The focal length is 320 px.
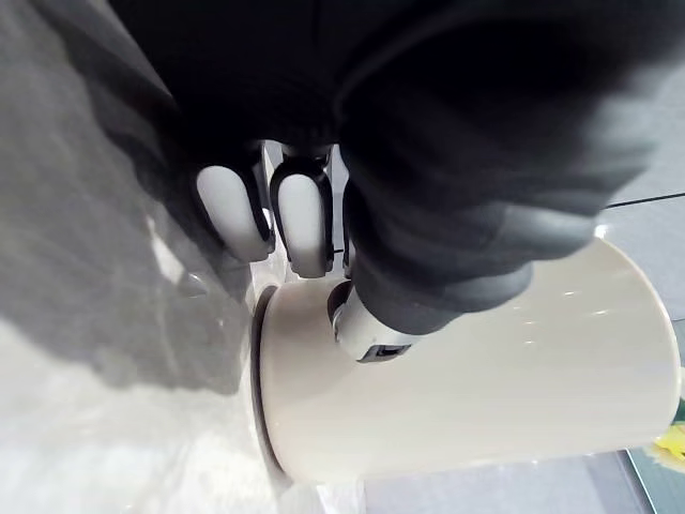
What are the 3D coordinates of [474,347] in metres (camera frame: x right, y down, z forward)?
(0.043, 0.028, 0.114)

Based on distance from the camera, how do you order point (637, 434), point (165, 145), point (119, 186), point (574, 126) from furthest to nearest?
point (637, 434) → point (165, 145) → point (119, 186) → point (574, 126)

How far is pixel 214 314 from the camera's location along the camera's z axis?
10.5 cm

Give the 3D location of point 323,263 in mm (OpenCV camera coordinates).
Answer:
(-10, -1, 120)

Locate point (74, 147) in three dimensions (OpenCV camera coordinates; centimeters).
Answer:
(-5.2, -2.3, 6.1)

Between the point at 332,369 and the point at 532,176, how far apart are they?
9.3cm

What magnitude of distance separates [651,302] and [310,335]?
0.118 m

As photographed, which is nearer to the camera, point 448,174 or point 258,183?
point 448,174

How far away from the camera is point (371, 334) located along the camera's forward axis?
92 mm

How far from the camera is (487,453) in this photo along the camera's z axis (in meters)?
0.118

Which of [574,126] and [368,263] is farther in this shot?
[368,263]

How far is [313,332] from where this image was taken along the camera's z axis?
4.95 inches

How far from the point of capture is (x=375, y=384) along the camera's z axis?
0.116 meters

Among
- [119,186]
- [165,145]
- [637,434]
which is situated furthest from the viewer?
[637,434]

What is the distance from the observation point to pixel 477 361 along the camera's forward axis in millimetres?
113

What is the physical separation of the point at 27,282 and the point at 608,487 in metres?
0.911

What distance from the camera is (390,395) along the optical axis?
0.380 feet

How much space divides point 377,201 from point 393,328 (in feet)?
0.119

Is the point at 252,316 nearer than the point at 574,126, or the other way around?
the point at 574,126

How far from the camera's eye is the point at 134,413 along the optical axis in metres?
0.065

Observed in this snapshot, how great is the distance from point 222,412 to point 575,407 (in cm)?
11.5

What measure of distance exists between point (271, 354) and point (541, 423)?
0.325 feet

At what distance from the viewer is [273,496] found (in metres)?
0.128
